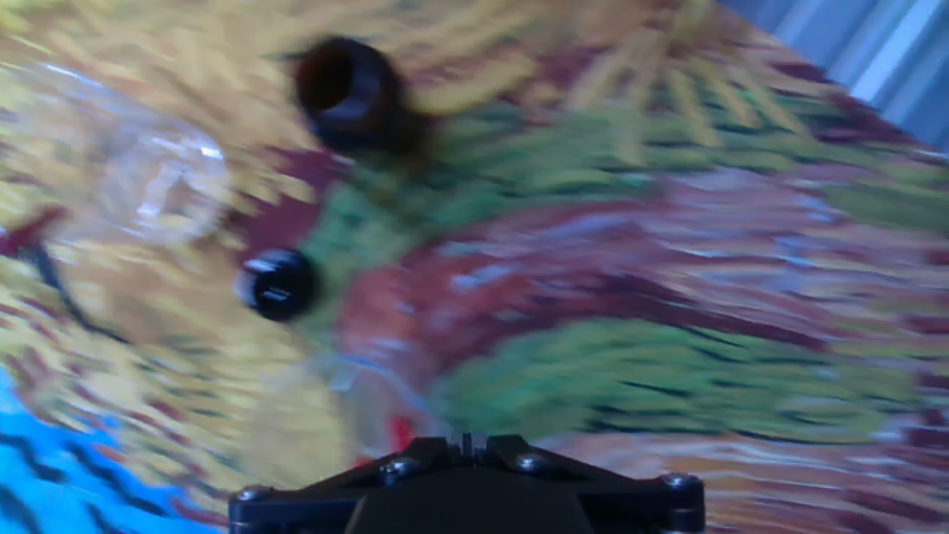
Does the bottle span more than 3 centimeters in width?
Yes.
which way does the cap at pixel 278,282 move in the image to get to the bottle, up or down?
up
